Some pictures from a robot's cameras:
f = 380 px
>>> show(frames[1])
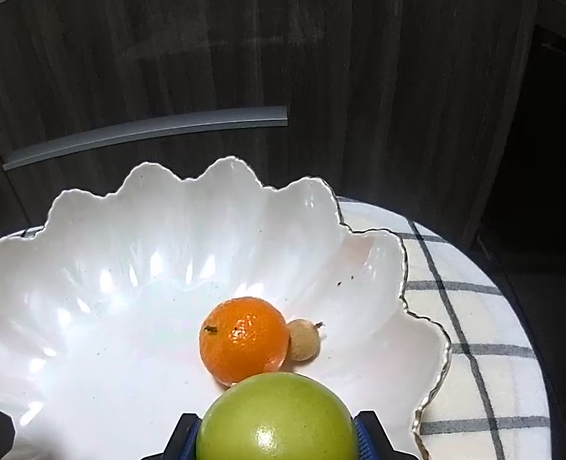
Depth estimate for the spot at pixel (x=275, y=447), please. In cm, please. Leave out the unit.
8.1
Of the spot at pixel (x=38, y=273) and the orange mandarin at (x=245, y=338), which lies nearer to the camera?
orange mandarin at (x=245, y=338)
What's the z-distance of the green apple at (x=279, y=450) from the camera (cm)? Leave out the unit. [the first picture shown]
8.1
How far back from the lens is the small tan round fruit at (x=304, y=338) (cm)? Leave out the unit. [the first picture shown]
20.0
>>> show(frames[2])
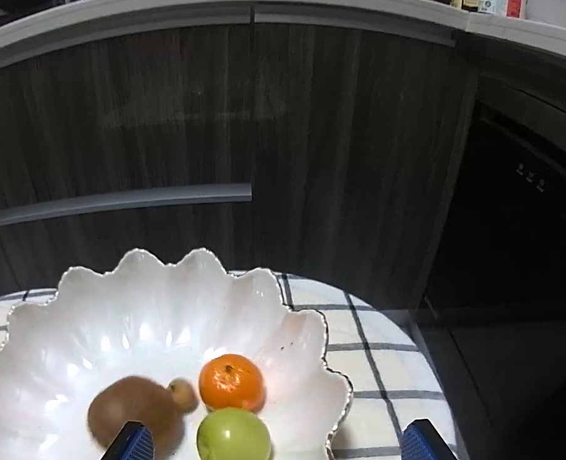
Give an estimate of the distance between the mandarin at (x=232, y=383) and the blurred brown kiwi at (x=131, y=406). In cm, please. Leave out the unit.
7.3
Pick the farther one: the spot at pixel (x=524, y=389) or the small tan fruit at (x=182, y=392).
spot at pixel (x=524, y=389)
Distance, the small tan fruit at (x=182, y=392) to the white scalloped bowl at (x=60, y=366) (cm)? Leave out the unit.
12.4
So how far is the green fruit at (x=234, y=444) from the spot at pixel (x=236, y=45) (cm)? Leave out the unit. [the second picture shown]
60.0
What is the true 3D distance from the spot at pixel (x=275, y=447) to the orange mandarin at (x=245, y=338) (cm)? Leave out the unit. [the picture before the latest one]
9.8
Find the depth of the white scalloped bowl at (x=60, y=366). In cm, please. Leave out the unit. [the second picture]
27.8
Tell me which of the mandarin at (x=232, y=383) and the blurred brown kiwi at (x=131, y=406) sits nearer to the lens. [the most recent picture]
blurred brown kiwi
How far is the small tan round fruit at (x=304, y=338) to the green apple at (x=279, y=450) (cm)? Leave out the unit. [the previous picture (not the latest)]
12.0
